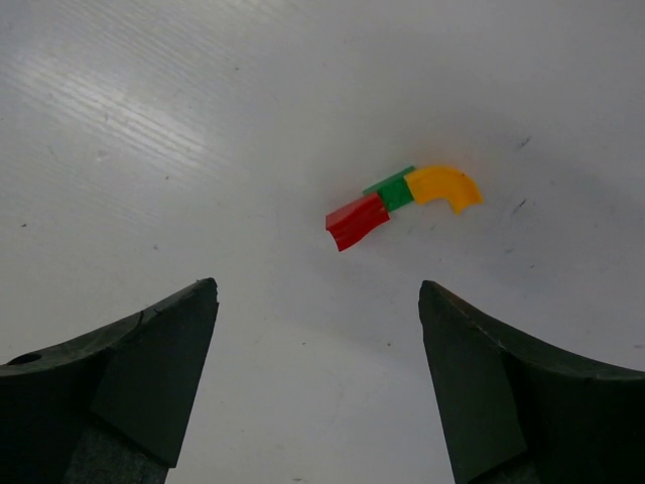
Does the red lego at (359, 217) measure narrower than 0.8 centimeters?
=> No.
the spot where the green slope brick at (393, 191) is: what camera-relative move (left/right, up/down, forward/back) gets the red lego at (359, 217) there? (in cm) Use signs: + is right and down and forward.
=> [1.9, -1.5, 0.4]
